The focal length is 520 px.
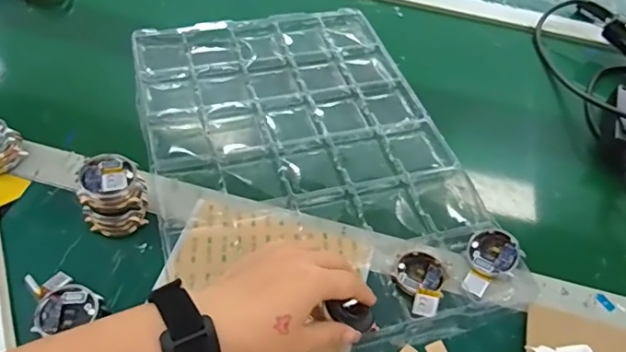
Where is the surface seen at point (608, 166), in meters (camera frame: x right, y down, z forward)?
(0.317, -0.010, 0.554)

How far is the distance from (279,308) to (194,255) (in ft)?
0.445

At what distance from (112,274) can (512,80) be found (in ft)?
1.689

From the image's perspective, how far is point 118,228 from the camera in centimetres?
44.7

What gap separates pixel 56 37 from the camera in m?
0.723

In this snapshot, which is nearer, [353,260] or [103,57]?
[353,260]

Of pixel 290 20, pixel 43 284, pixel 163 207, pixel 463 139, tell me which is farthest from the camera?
pixel 290 20

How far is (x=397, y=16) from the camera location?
2.374 feet

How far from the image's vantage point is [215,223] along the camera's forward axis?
0.475 m

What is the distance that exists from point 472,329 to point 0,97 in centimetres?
68.0

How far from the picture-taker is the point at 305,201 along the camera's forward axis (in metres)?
0.490

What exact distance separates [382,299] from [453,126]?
25.3 centimetres

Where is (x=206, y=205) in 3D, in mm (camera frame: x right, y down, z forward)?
(-100, 27, 487)

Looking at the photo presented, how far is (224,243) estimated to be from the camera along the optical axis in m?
0.461

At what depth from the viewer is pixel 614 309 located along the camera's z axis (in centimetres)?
45.3

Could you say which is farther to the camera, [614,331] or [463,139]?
[463,139]

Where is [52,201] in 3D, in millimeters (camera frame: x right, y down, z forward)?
(-239, 23, 476)

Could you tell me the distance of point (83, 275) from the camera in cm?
43.4

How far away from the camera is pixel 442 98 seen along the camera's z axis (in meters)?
0.625

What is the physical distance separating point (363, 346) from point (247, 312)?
0.119 metres

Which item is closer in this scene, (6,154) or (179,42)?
(6,154)

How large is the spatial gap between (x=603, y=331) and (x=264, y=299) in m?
0.288

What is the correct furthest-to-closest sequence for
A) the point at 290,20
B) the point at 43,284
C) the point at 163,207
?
1. the point at 290,20
2. the point at 163,207
3. the point at 43,284
